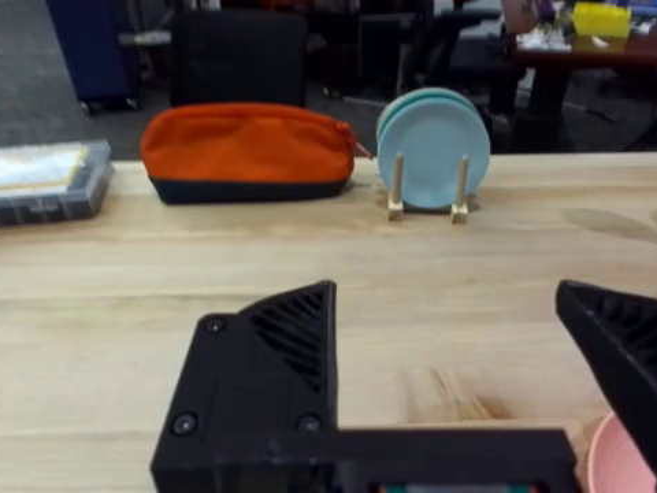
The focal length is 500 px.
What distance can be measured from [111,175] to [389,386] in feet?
1.601

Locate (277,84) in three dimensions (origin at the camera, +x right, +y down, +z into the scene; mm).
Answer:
(-148, -472, 1460)

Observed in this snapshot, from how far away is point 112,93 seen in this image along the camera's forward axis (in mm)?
3376

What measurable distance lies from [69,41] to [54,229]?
3166 mm

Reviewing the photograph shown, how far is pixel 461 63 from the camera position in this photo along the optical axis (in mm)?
2078

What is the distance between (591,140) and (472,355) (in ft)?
9.482

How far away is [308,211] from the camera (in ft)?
1.856

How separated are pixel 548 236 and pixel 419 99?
0.633ft

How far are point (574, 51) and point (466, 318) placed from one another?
1.396 metres

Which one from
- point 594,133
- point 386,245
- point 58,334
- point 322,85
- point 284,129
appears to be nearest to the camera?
point 58,334

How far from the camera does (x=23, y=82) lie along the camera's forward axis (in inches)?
156.88

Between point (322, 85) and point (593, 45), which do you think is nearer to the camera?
point (593, 45)

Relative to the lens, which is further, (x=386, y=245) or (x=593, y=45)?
(x=593, y=45)

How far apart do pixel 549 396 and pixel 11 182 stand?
59.5cm

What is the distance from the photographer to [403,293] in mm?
443

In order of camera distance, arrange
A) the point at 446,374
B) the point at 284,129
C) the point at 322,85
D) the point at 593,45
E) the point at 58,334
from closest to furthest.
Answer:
the point at 446,374 → the point at 58,334 → the point at 284,129 → the point at 593,45 → the point at 322,85

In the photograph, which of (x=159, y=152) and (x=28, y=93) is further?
(x=28, y=93)

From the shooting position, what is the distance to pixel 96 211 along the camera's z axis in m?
0.583

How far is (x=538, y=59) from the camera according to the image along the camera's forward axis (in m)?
1.514

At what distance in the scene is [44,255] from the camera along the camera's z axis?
1.692ft

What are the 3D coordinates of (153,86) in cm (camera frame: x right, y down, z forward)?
(-134.8, -123.3, 389.9)

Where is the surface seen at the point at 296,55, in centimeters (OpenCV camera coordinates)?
(-9.0, -54.2, 142.4)

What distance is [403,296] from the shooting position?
17.32 inches
